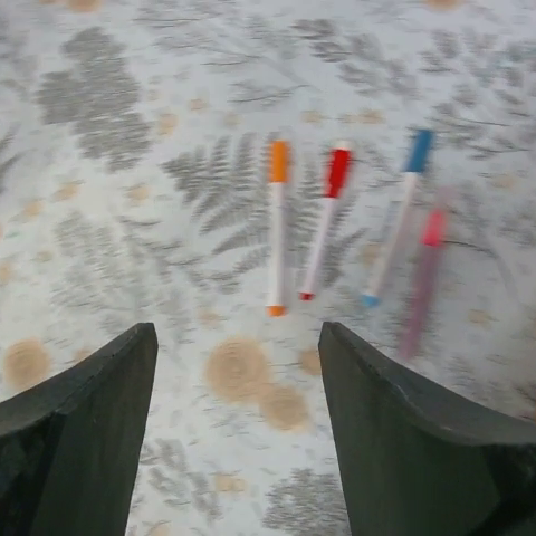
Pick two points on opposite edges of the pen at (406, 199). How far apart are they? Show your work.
Real span ≈ 12.3 cm
Edges: (371, 306), (429, 130)
Span in the image = √((429 - 371)² + (306 - 130)²) = 185 px
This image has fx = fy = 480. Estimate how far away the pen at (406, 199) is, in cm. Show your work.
Depth = focal length × real span / span in the image = 480 × 12.3 / 185 = 31.9 cm
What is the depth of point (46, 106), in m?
0.401
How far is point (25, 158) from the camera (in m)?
0.401
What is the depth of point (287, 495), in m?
0.324
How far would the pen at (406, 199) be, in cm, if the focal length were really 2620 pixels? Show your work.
Depth = focal length × real span / span in the image = 2620 × 12.3 / 185 = 174.2 cm
